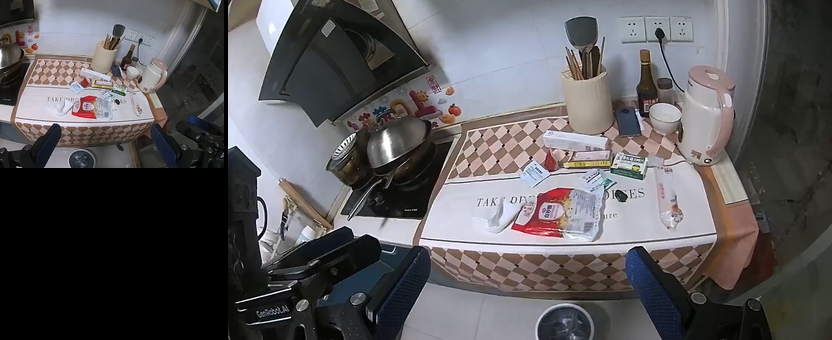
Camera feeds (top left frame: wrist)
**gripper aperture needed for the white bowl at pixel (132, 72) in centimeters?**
10.9 cm

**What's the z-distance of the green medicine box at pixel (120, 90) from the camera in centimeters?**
70.3 cm

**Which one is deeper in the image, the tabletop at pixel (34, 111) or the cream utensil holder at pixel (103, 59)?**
The cream utensil holder

